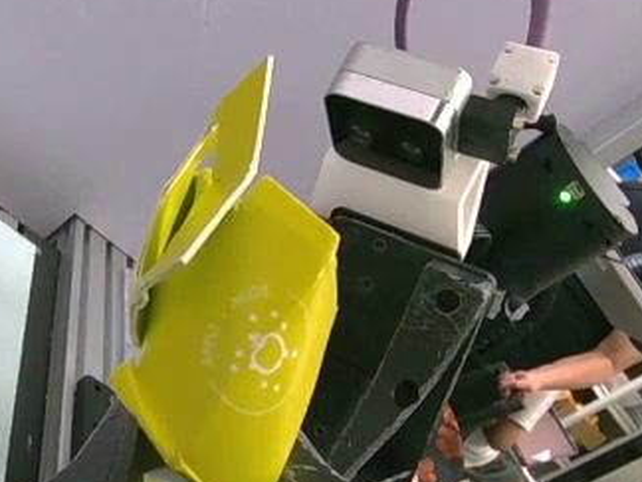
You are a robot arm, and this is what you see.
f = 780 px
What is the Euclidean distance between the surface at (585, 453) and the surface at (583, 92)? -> 3.655 meters
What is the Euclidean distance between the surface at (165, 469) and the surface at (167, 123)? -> 0.652 meters
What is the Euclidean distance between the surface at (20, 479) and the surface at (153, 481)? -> 0.443 meters
